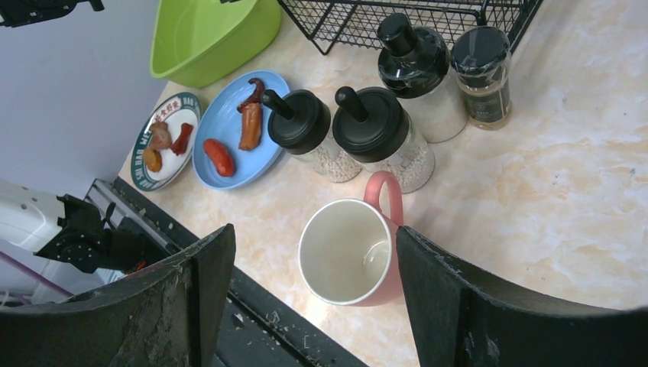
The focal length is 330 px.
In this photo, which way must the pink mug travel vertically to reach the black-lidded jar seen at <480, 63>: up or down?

Up

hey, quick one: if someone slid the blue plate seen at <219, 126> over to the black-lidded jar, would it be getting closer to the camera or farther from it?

Closer

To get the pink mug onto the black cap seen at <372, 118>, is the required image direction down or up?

Up

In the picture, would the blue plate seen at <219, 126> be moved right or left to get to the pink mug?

Right

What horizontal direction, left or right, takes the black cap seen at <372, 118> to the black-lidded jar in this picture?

Right

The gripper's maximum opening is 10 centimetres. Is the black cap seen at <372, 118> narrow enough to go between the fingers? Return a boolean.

True

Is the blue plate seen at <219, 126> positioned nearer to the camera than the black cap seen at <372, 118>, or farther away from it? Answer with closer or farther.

Farther

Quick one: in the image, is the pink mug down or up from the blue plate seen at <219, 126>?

Down

